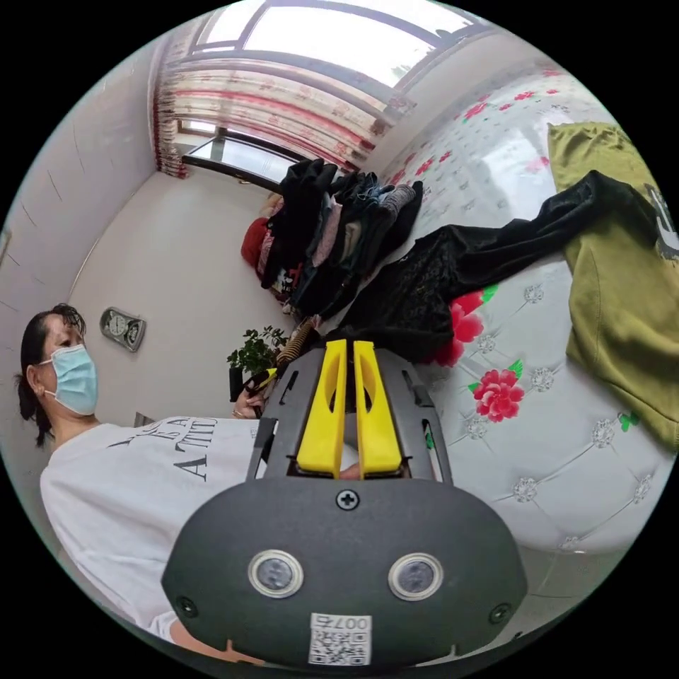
- From the camera, how far is the spot at 438,361? Measure in m. Format: JSON
- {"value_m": 0.38}
- Is the spot at 165,397 or the spot at 378,256 the nearer one? Format: JSON
- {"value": "spot at 378,256"}
- Less than 3 meters from the camera: is that where the spot at 269,356 is? Format: JSON
- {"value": true}
- Check whether the distance from the camera to the spot at 244,303 is below 4 meters. Format: JSON
- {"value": true}
